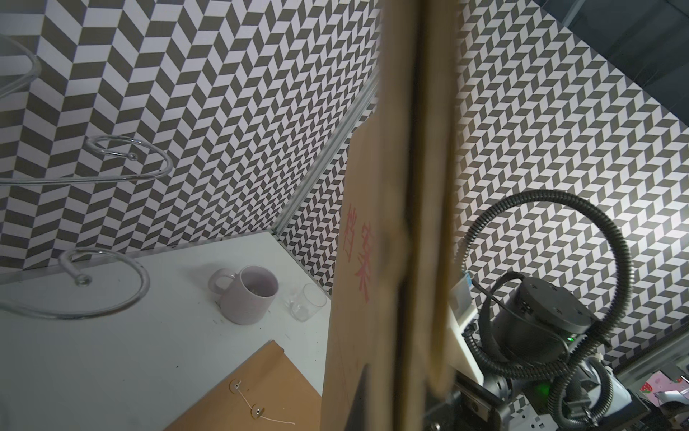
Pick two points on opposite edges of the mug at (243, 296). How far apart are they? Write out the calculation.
True size ≈ 11.6 cm
Edge pixels: (241, 269), (247, 324)
Apparent size = sqrt((247 - 241)^2 + (324 - 269)^2) = 55 px
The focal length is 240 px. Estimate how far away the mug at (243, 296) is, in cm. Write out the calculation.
Distance from the camera = focal length * true size / apparent size = 240 * 11.6 / 55 = 50.6 cm
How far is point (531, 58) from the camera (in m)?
0.603
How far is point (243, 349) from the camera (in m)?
0.500
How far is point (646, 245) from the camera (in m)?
0.588
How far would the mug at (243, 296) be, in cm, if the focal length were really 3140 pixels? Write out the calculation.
Distance from the camera = focal length * true size / apparent size = 3140 * 11.6 / 55 = 662.3 cm
